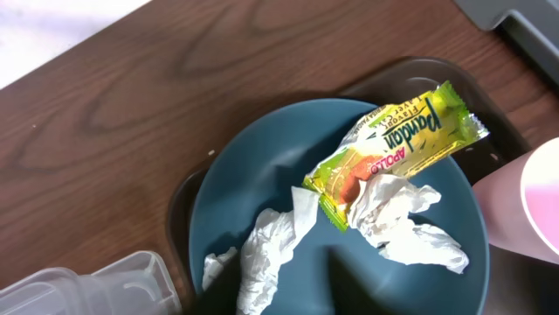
Operator: Is the blue plate at (263, 164) supposed to come closer to the camera or go farther from the camera to get to the white-pink cup at (517, 192)?
Robot: closer
Operator: Which way — right or left — should the gripper move to line up with the white-pink cup at (517, 192)?
Robot: right
Operator: Which way, right or left, should the black tray at (521, 294) be shifted to be centred horizontally in the image?
Robot: left
